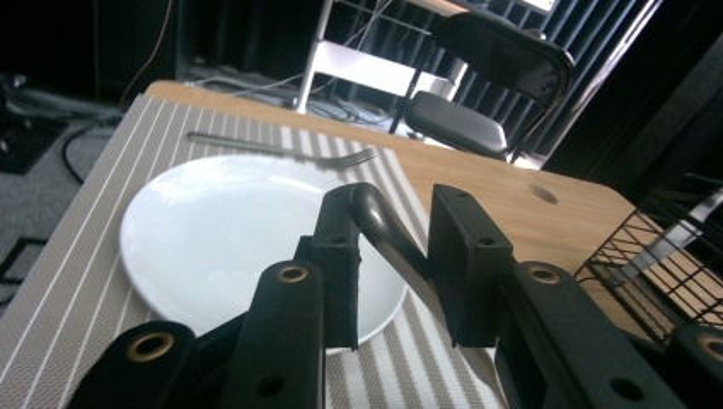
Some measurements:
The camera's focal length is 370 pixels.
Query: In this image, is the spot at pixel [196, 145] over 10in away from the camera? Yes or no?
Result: Yes
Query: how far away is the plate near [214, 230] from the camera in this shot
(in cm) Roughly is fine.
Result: 27cm
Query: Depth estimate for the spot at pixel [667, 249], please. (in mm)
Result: 341mm
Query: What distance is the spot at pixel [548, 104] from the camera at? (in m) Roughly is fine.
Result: 1.08m
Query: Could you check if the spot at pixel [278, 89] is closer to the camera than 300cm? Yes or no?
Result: Yes
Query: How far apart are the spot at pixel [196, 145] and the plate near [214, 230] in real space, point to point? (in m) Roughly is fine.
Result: 0.12m
